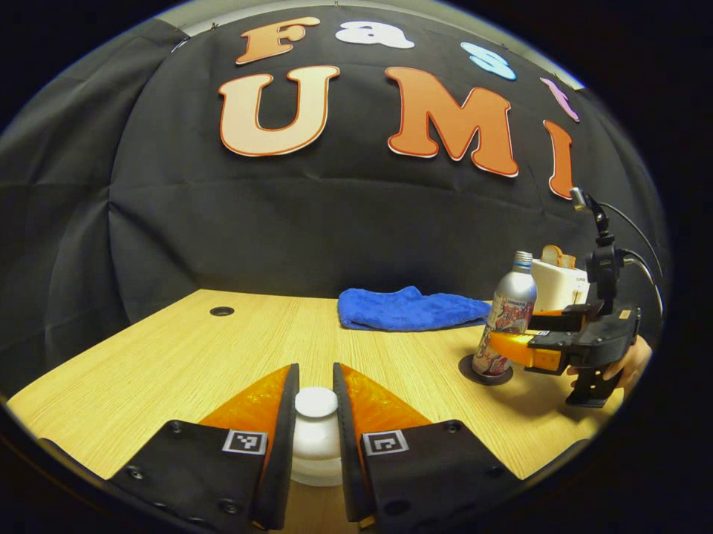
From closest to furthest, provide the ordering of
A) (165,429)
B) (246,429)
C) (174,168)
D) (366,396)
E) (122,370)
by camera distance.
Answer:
(165,429) < (246,429) < (366,396) < (122,370) < (174,168)

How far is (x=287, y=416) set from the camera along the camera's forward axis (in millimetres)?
83

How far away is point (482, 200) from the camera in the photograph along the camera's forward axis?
0.525m

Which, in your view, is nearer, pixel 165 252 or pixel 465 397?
pixel 465 397

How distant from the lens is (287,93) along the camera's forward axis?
42.0cm

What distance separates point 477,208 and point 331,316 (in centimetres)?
46.3

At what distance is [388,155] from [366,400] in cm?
52.8

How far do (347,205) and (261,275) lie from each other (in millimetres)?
298

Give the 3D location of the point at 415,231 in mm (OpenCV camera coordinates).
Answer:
(142, -96, 549)

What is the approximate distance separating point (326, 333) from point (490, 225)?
496 millimetres

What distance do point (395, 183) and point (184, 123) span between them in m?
0.592

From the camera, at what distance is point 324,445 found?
7.4 cm

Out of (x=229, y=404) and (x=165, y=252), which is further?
(x=165, y=252)

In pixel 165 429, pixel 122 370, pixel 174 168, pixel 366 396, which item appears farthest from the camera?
pixel 174 168

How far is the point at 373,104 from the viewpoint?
43.4cm

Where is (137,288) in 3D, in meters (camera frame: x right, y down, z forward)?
(-0.636, 0.073, 0.478)

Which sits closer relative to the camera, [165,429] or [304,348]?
[165,429]

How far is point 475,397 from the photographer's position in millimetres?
233

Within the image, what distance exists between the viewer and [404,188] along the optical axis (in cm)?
51.1

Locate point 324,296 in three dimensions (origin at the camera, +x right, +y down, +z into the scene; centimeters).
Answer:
(-8.2, 8.6, 60.2)

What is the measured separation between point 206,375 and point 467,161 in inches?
27.83

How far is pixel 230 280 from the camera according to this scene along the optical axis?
0.573 metres

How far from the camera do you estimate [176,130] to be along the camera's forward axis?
1.316 ft
